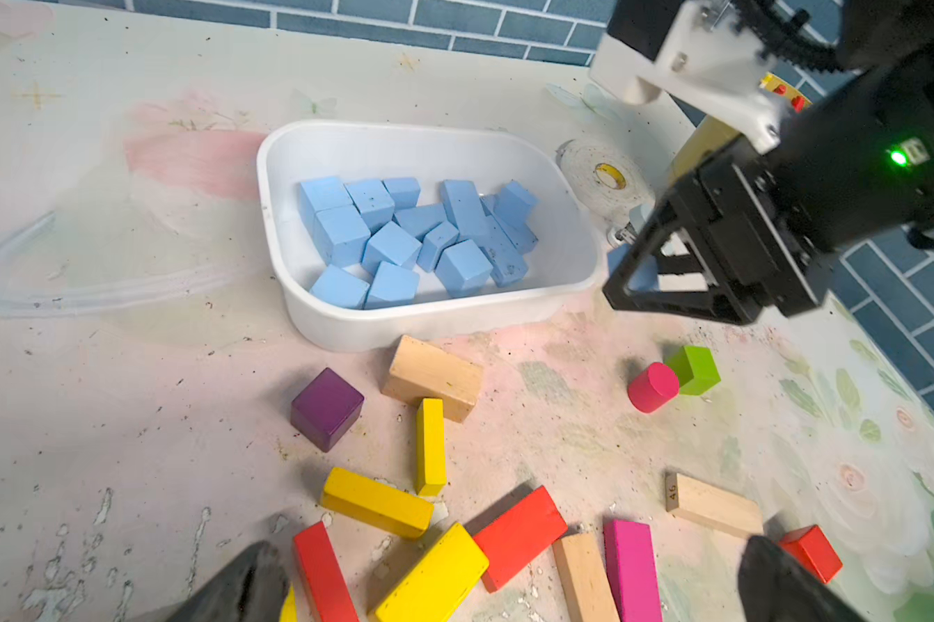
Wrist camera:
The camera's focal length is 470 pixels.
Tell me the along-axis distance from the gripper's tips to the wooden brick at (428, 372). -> 183 mm
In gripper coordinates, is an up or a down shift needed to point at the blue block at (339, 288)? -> down
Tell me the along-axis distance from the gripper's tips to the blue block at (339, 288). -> 214 mm
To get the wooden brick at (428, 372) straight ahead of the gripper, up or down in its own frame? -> down
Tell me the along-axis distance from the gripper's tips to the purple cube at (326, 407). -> 146 mm
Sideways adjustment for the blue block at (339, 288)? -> left by 113 mm
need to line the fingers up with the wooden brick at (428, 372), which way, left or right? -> left
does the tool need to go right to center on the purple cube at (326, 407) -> no
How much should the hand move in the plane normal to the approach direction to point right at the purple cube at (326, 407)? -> left by 104 mm / down by 94 mm
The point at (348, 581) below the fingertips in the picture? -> yes
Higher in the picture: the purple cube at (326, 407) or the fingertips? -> the purple cube at (326, 407)
